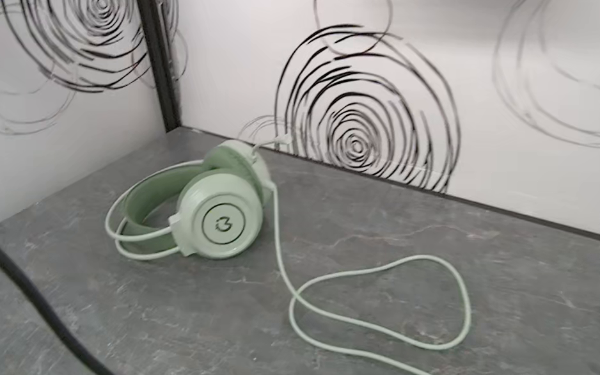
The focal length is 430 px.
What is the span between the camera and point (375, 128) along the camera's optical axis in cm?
68.5

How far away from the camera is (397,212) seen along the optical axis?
58.3 centimetres

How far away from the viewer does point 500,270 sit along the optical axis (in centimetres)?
48.6

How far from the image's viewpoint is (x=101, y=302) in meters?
0.46

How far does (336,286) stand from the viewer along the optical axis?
18.64 inches

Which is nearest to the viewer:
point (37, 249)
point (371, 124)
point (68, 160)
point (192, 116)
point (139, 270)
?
point (139, 270)

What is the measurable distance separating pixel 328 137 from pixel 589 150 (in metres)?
0.34

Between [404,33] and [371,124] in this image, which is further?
[371,124]

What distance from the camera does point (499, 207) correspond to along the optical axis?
24.30 inches

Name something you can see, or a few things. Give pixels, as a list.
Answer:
- pale green cable (384, 324)

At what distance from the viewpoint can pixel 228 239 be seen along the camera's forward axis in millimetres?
497

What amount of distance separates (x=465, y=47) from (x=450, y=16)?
0.04 meters

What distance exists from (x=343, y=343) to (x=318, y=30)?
45.0cm

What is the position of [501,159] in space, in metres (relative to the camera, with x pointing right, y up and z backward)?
(0.252, 0.033, -0.595)

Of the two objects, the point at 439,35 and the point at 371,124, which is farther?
the point at 371,124

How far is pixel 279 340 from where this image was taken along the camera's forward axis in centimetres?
41.3

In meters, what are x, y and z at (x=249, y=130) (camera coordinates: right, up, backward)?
(-0.105, 0.102, -0.837)

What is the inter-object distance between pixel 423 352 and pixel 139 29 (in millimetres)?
746
